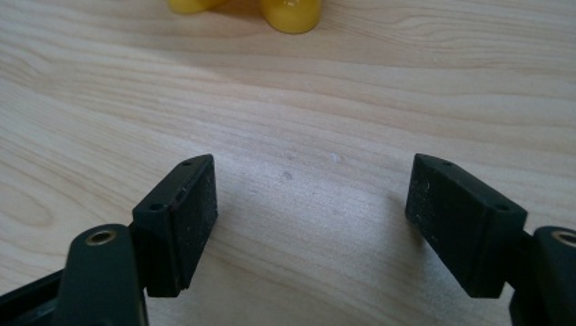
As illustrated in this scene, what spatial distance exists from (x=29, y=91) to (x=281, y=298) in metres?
0.148

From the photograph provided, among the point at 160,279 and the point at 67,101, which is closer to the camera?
the point at 160,279

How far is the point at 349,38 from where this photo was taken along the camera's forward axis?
0.150 m

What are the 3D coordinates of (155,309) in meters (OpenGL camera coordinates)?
(-0.041, -0.046, -0.092)

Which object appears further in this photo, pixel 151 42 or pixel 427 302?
pixel 151 42

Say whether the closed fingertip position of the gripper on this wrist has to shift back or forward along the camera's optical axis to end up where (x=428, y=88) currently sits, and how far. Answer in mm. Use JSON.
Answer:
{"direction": "forward", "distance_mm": 20}

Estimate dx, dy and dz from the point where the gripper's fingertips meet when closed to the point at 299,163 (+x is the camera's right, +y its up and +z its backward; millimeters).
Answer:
(-4, 6, -3)

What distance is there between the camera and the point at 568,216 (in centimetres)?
10.3

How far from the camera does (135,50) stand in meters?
0.149

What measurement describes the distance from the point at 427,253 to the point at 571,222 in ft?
0.174

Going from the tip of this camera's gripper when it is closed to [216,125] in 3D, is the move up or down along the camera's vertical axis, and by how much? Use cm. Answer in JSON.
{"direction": "up", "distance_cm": 2.2}

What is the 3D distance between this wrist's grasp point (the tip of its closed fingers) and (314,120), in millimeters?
28

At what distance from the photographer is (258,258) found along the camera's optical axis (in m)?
0.098

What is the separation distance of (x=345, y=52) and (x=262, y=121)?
5.7cm

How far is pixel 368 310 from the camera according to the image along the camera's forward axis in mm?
90

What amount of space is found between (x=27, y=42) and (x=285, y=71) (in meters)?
0.138

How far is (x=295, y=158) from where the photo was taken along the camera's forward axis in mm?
117

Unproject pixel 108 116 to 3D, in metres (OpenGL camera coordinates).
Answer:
(-0.079, 0.020, -0.129)

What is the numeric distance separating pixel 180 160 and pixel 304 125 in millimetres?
53

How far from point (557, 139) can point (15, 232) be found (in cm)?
20.9

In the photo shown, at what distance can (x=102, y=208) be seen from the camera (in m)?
0.108

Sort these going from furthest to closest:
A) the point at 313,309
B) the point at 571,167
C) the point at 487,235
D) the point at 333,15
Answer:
1. the point at 333,15
2. the point at 571,167
3. the point at 313,309
4. the point at 487,235

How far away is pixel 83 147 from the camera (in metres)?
0.121

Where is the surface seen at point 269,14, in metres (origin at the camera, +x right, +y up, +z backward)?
(-0.009, 0.076, -0.151)

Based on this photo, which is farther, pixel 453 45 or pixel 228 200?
pixel 453 45

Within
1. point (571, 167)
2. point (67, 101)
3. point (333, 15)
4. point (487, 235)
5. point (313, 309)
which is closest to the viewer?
point (487, 235)

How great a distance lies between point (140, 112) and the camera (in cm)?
13.0
